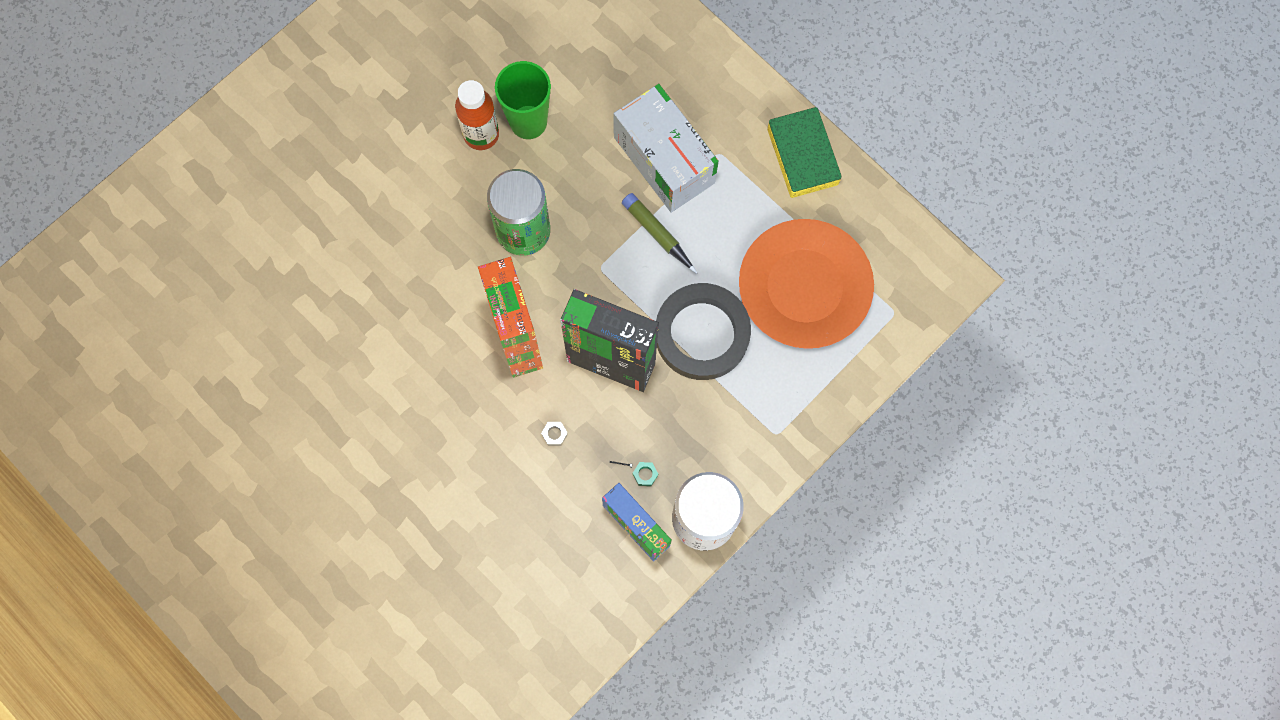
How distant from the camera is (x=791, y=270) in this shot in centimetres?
166.9

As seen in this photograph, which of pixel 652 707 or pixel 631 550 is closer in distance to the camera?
pixel 631 550

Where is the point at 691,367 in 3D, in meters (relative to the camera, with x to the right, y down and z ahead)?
(0.060, 0.009, 1.619)

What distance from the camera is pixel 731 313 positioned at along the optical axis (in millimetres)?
1635

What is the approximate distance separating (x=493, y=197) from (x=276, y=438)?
381 mm

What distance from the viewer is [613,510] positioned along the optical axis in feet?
5.041

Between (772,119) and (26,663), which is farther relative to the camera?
(772,119)

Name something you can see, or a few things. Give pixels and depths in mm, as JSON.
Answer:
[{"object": "plate", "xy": [806, 283], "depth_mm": 1666}, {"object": "can", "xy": [707, 510], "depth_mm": 1495}]

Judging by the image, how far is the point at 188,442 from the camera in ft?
5.310

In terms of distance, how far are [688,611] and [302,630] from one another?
0.884 metres

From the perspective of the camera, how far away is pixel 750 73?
173.8 cm

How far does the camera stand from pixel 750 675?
7.514 feet

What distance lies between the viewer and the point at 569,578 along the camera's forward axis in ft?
5.202

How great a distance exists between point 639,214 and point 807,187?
205 mm

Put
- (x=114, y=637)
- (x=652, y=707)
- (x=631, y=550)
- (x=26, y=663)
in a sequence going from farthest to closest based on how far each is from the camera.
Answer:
(x=652, y=707) → (x=631, y=550) → (x=114, y=637) → (x=26, y=663)

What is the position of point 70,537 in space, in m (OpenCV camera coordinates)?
(-0.637, 0.199, 1.558)

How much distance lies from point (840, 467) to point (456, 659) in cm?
99.2

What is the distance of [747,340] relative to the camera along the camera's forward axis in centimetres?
162.7
